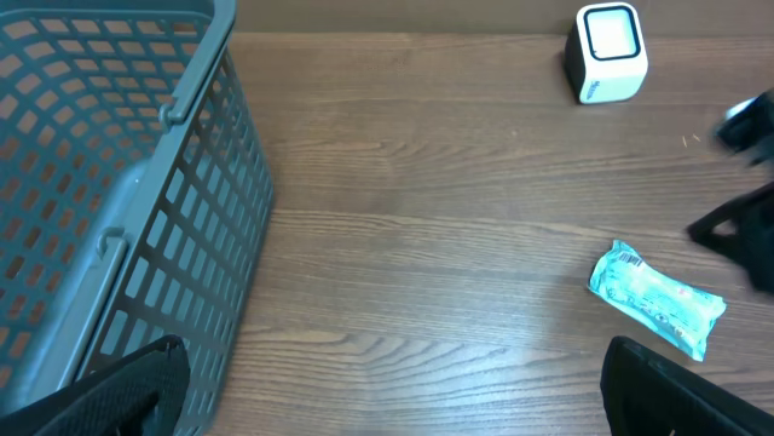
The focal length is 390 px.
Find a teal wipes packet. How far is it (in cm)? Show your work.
Location: (679, 310)
Edges: (643, 323), (669, 277)
Span in pixels = √((669 − 643)² + (323 − 277)²) = 53 px
Actual span ≈ 5.7 cm
Distance from the camera = focal length × actual span ÷ span in pixels = 390 × 5.7 ÷ 53 = 41.9 cm
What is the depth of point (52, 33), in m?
0.394
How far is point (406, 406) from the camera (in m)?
0.426
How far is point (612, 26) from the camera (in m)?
0.563
